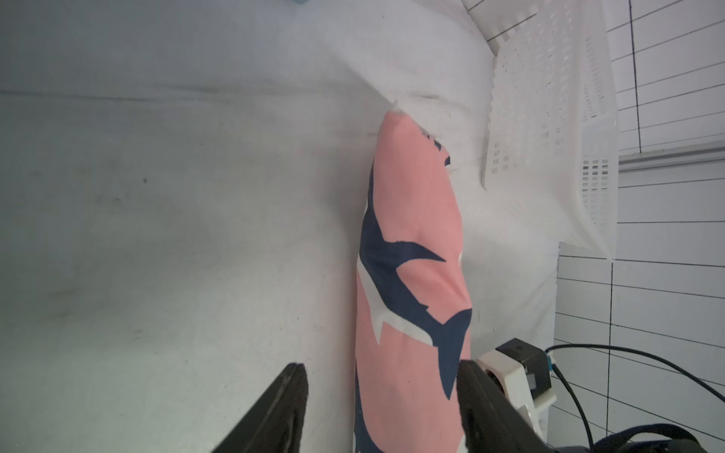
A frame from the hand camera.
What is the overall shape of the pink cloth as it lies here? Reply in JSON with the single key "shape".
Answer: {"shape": "long narrow strip"}
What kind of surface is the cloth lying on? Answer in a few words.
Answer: A plain, pale grey-white surface
I need to know which of the spot at 412,242 and the spot at 525,286 is farther from the camera.
Answer: The spot at 525,286.
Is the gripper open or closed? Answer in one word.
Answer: Open
